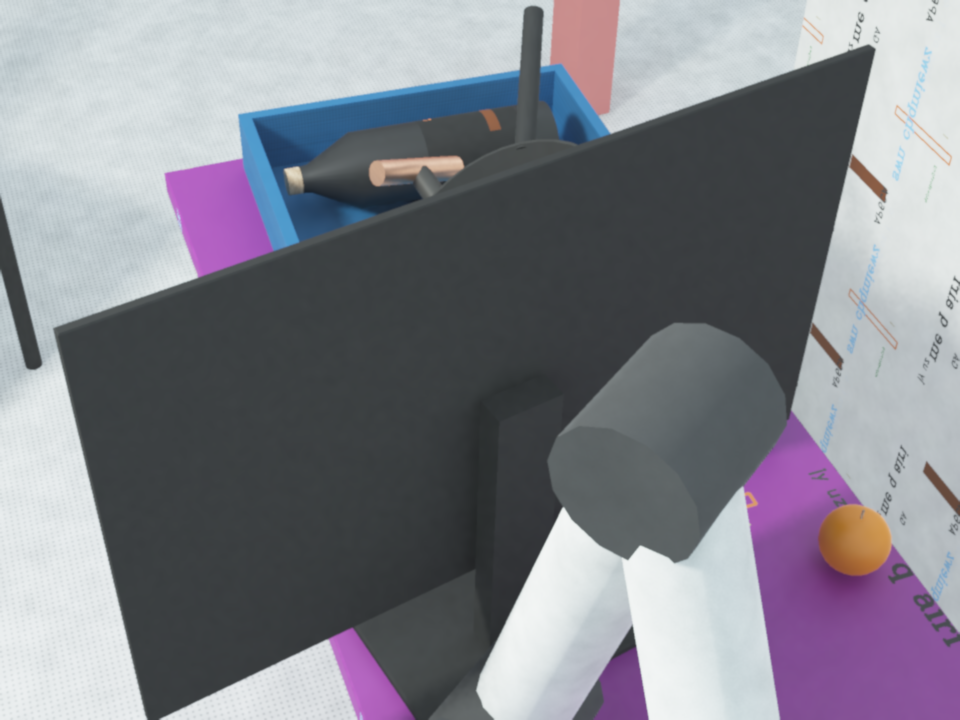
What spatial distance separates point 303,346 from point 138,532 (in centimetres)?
16.1

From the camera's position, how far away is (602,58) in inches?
113.87

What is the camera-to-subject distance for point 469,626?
1213mm

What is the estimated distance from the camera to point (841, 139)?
107.9 cm

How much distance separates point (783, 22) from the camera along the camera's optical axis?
3290 mm

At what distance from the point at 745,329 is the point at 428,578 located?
32.4 cm

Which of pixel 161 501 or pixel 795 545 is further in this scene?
pixel 795 545

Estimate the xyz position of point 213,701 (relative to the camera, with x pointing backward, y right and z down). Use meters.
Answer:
(-1.919, -0.355, 0.455)

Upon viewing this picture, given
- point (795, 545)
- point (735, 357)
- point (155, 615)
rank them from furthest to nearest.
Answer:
point (795, 545) → point (155, 615) → point (735, 357)

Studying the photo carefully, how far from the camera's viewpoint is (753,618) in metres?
0.759

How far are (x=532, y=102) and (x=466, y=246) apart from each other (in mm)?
589

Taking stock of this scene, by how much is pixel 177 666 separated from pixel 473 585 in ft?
1.007

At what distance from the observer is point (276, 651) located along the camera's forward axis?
107.6cm

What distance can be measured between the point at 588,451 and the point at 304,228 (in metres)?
0.946

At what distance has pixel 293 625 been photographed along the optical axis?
3.503ft

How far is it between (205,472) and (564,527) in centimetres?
24.3

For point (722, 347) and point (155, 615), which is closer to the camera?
point (722, 347)

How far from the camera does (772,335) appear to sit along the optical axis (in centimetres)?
119.1

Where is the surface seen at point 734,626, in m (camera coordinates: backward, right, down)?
(-0.750, 0.133, 0.139)

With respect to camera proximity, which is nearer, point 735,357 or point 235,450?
point 735,357

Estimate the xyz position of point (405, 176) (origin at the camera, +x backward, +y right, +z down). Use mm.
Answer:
(-1521, -79, -194)

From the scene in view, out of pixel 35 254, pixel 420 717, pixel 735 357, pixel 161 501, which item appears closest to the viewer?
pixel 735 357

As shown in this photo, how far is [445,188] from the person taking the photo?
1.481 meters
